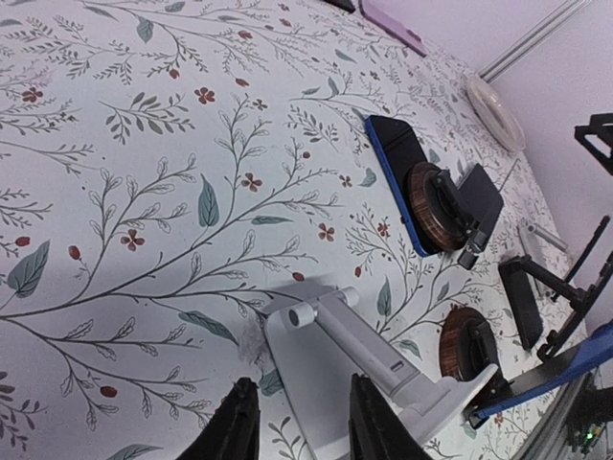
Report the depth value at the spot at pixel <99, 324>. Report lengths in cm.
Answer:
around 13.3 centimetres
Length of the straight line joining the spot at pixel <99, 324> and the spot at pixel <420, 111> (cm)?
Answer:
around 41.6 centimetres
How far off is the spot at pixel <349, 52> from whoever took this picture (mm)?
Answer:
around 365 millimetres
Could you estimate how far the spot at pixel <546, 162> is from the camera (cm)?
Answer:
around 61.5 centimetres
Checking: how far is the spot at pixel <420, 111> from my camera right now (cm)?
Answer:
around 39.5 centimetres
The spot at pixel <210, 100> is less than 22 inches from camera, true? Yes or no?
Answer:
yes
